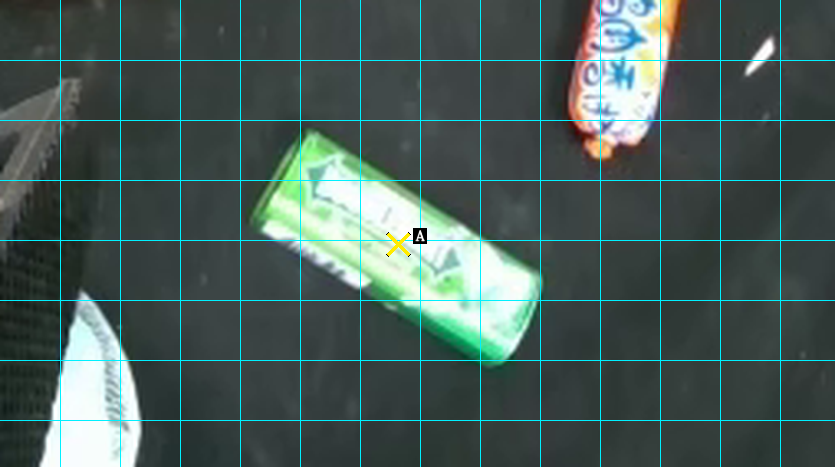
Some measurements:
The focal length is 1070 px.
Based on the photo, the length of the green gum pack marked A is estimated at eight centimetres.
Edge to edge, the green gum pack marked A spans three centimetres.
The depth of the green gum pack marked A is twenty-nine centimetres.
